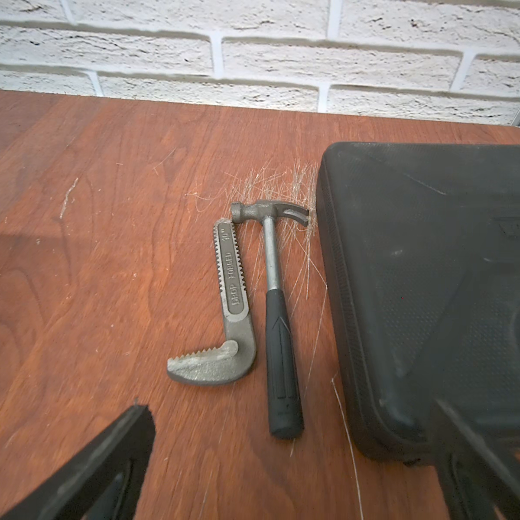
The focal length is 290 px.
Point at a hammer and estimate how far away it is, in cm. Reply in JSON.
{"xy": [267, 210], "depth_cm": 23.5}
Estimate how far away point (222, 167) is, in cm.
30.0
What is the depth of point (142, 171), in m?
0.291
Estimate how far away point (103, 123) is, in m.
0.348
